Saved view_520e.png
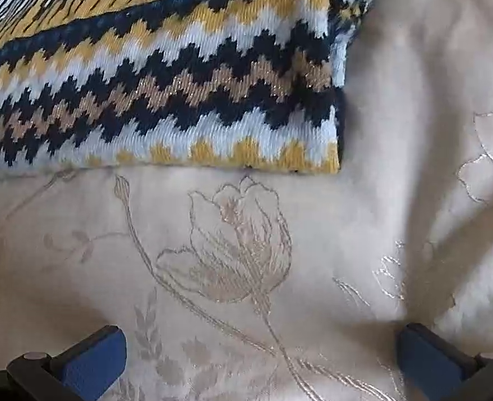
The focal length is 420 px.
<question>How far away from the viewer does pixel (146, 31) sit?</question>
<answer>18.3 centimeters</answer>
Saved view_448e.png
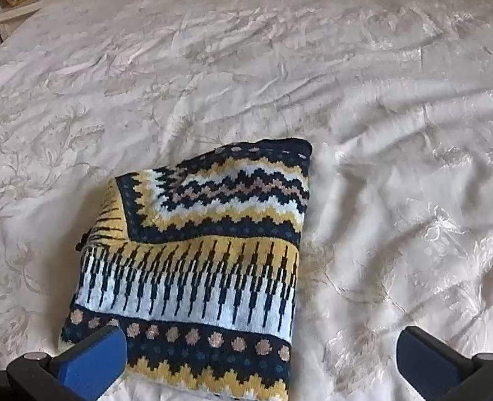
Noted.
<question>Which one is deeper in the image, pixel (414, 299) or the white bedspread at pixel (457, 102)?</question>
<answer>The white bedspread at pixel (457, 102)</answer>
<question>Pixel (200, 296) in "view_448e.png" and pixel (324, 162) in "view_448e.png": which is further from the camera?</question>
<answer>Pixel (324, 162) in "view_448e.png"</answer>
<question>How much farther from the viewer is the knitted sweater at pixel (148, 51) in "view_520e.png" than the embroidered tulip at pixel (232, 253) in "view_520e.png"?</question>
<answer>2.7 centimeters</answer>
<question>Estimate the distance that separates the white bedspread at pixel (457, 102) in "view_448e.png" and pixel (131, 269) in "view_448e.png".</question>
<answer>45.1 centimeters</answer>
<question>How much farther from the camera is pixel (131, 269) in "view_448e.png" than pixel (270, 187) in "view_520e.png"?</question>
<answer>20.2 centimeters</answer>
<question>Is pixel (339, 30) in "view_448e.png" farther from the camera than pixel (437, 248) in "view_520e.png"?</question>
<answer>Yes</answer>
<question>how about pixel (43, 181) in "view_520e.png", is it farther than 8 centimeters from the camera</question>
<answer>Yes</answer>
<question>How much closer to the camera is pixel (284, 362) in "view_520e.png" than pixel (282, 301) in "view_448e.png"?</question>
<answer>18.1 centimeters</answer>
